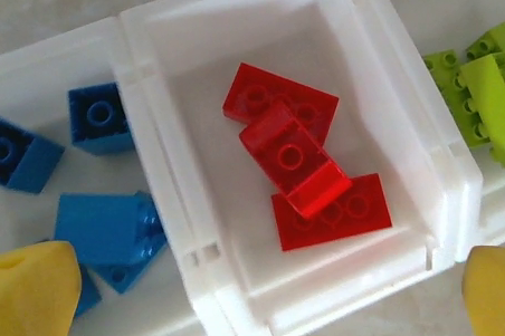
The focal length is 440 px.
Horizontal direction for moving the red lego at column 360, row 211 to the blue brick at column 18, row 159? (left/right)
left
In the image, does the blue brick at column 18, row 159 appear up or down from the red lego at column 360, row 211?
up
